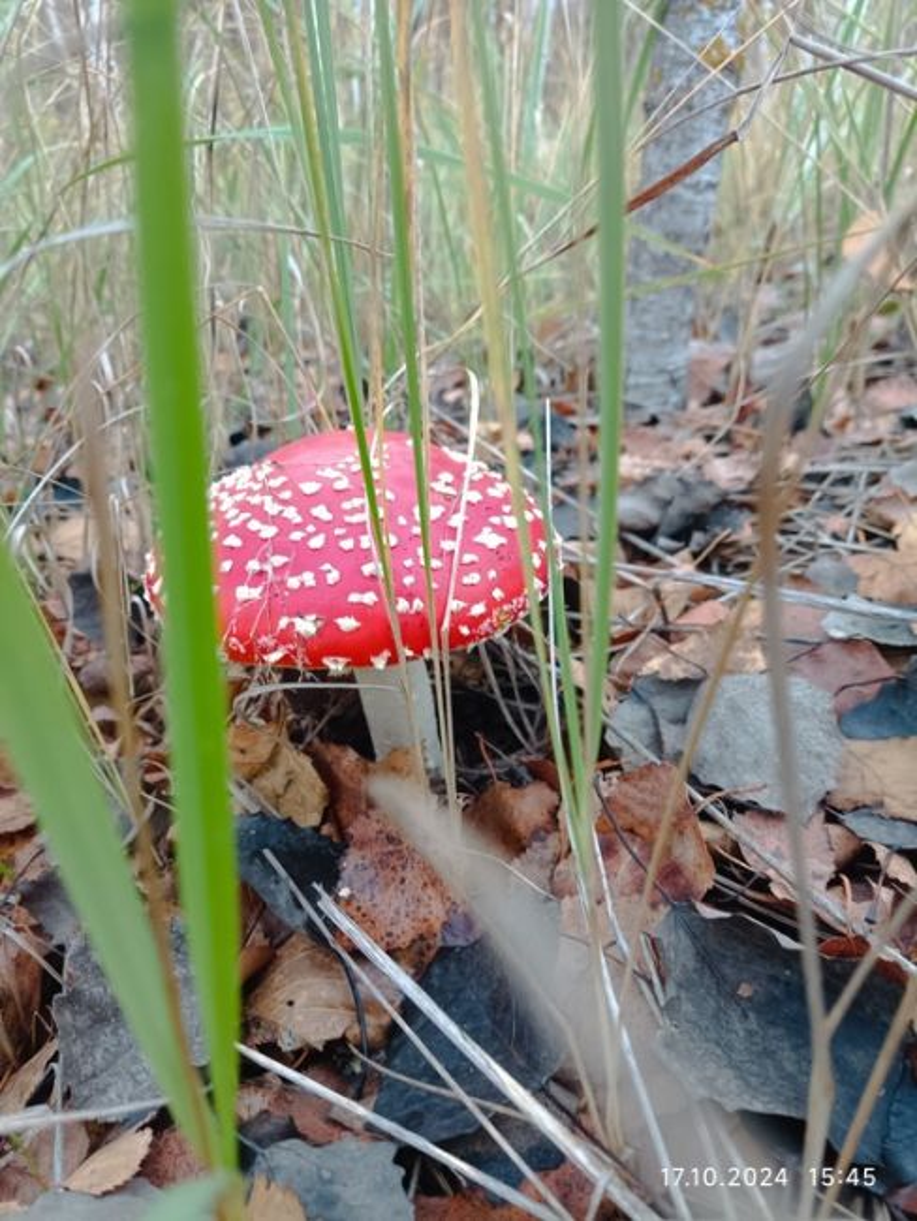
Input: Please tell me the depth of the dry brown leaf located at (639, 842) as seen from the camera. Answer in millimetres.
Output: About 396 mm
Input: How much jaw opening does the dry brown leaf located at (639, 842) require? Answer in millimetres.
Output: About 48 mm
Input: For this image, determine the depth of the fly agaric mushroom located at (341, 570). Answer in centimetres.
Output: About 37.5 cm
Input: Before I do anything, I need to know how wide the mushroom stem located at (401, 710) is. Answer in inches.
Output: About 0.9 in
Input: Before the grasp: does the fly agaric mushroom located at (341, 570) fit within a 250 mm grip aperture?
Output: Yes
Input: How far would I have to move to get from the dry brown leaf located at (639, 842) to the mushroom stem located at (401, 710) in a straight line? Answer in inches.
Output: About 3.7 in
